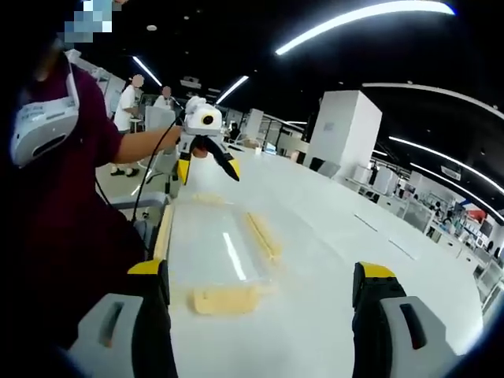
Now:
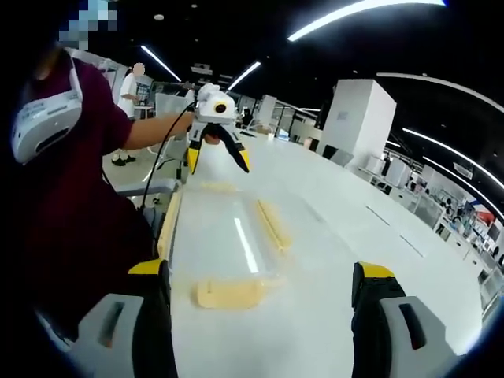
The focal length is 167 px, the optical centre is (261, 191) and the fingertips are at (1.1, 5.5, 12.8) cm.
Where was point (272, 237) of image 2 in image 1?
[263, 246]
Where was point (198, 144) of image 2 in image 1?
[188, 156]
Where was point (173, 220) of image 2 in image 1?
[167, 231]
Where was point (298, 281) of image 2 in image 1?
[291, 287]
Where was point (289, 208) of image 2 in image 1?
[278, 219]
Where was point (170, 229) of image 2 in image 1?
[165, 240]
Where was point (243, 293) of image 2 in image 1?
[239, 299]
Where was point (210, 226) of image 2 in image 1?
[202, 237]
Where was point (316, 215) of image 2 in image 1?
[305, 225]
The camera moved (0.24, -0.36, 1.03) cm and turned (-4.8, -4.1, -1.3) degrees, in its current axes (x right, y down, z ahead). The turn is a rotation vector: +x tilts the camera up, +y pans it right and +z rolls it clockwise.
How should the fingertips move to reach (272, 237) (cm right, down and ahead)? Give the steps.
Match in image 1: (263, 246)
Lens distortion: small
Corrected for the turn = (263, 246) rotated by (4.8, 4.1, 1.3) degrees = (274, 231)
Shift in y = 231 - 237 = -6 px, too small to triangulate
Depth ≈ 22.8 cm
Right of the camera ≈ 1.6 cm
Down from the camera ≈ 6.4 cm
From the fingertips = (right, down, depth) - fingertips = (1.6, 6.4, 22.8) - (1.1, 5.5, 12.8) = (0.5, 0.9, 10.0) cm
Between the fingers? no
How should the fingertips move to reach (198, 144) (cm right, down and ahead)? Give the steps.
Match in image 1: (188, 156)
Lens distortion: small
Corrected for the turn = (188, 156) rotated by (4.8, 4.1, 1.3) degrees = (201, 141)
Shift in x = 201 - 198 = 3 px, too small to triangulate
Depth ≈ 29.3 cm
Right of the camera ≈ -11.9 cm
Down from the camera ≈ -9.1 cm
From the fingertips = (right, down, depth) - fingertips = (-11.9, -9.1, 29.3) - (1.1, 5.5, 12.8) = (-13.0, -14.6, 16.5) cm
Between the fingers? no
